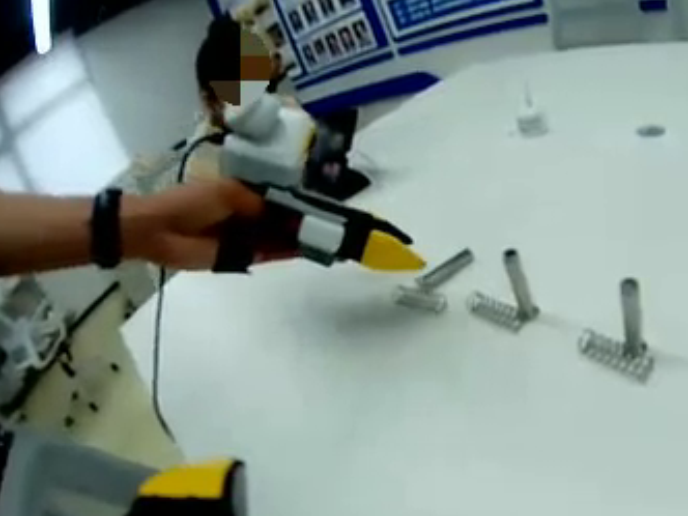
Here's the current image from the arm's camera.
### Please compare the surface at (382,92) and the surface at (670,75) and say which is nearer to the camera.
The surface at (670,75).

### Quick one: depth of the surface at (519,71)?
~36.4 inches.

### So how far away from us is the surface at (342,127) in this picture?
~26.2 inches.

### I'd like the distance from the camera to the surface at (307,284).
~20.0 inches.

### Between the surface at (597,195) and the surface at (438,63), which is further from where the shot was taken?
The surface at (438,63).

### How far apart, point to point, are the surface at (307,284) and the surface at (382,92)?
~118.4 inches.

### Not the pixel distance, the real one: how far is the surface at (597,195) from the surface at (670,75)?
~17.3 inches.

